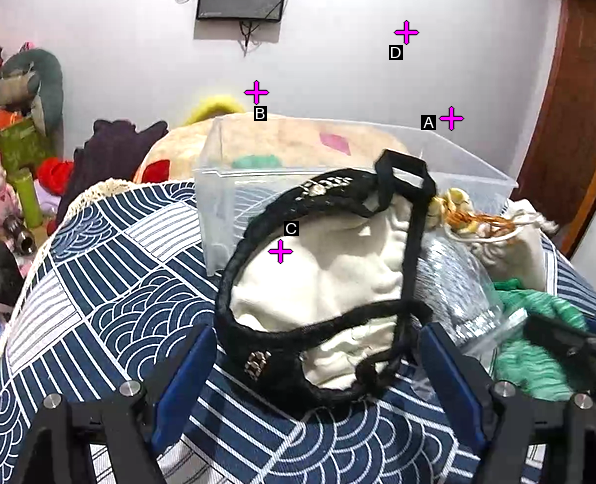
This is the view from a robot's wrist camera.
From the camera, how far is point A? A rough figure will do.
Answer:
1.6 m
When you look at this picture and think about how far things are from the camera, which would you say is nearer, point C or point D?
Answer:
Point C
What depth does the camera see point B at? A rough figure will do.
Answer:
1.4 m
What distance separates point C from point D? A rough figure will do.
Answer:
1.7 m
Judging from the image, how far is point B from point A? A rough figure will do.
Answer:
1.2 m
